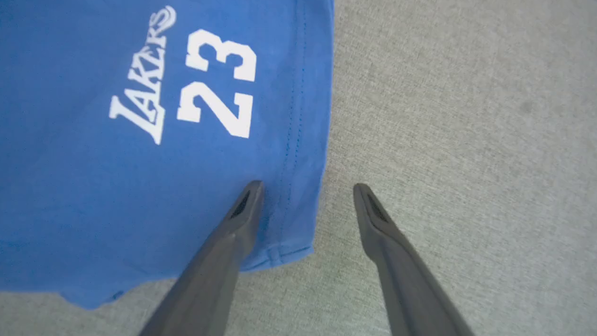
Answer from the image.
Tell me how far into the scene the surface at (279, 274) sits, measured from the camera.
~11.1 centimeters
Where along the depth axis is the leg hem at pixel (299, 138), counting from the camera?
~10.6 centimeters
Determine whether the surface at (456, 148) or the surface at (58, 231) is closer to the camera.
The surface at (58, 231)
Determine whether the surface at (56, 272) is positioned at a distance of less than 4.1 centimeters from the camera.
Nope
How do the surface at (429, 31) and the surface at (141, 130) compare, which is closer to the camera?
The surface at (141, 130)
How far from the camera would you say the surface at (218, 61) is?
~10.3 centimeters
